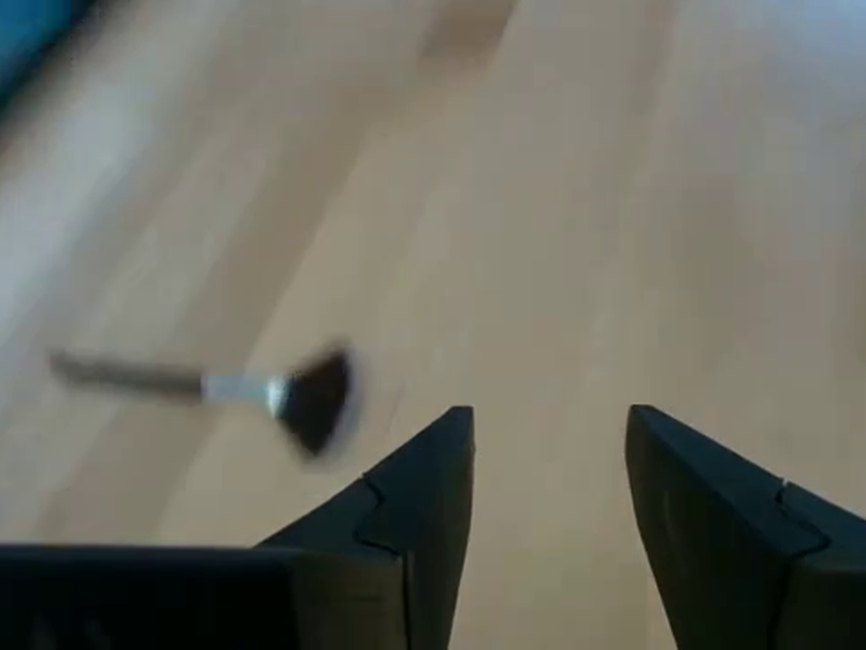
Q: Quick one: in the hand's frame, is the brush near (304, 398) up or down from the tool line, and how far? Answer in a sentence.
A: The up/down offset of the brush near (304, 398) from the tool axis, in the gripper's frame, is 5.7 cm down.
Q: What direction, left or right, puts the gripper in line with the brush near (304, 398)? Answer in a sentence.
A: With the gripper as reference, the brush near (304, 398) sits to the left.
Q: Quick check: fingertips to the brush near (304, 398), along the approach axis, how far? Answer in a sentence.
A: The brush near (304, 398) lies ahead of the gripper tips, along the gripper axis, by 12.8 cm.
